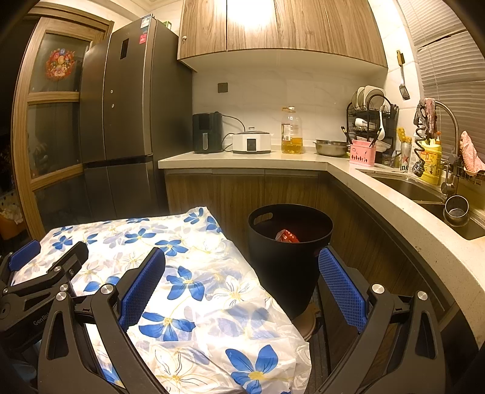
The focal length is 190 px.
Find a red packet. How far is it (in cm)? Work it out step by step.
Location: (286, 235)
Edge pixels: (276, 234), (297, 237)
Size in the image = sqrt((297 - 276)^2 + (237 - 234)^2) = 21 px
Actual size ≈ 6.8 cm
Depth = focal length * actual size / size in the image = 190 * 6.8 / 21 = 61.5 cm
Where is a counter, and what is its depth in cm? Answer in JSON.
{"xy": [242, 159], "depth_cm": 99.1}
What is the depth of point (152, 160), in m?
1.012
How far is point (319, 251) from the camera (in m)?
0.390
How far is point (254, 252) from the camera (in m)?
0.440
